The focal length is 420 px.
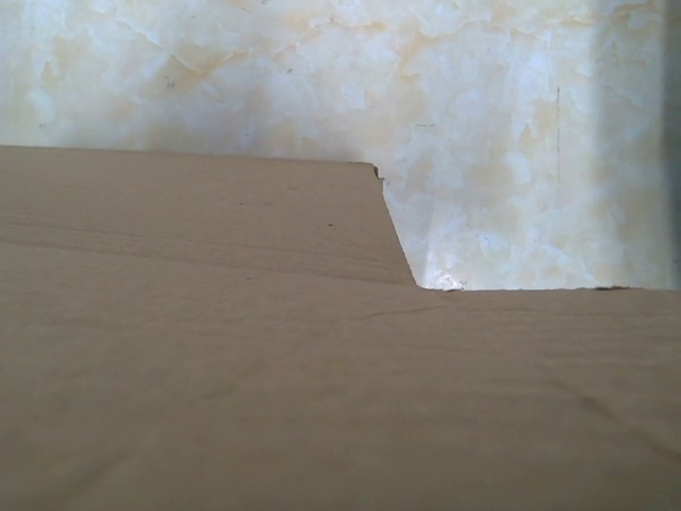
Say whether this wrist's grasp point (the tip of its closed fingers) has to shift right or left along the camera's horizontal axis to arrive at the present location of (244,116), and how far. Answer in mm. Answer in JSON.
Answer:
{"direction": "left", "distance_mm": 66}

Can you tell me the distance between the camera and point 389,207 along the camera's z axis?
0.30 metres

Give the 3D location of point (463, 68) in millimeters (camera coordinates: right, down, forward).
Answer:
(88, -135, 295)

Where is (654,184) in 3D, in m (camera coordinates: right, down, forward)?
(0.228, -0.054, 0.299)

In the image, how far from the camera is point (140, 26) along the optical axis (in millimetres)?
297

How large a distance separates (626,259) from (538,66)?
154mm

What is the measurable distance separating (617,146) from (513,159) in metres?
0.08

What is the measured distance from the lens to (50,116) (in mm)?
303

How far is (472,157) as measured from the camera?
0.983ft

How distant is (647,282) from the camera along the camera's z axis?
0.30 meters

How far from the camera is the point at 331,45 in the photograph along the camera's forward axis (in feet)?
0.97

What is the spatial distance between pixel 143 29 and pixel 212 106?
0.244 ft

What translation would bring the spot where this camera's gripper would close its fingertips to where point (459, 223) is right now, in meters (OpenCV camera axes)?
(0.090, -0.046, 0.154)

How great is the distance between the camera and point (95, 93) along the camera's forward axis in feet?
0.99

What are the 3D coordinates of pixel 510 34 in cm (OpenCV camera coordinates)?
(12.0, -15.9, 29.2)

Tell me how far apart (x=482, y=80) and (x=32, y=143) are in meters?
0.33

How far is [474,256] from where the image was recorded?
1.001 ft

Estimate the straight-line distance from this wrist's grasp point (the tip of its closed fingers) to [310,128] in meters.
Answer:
0.19

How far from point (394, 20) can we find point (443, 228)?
0.15 m

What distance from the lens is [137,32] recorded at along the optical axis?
0.976 feet

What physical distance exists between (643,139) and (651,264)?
0.09 metres
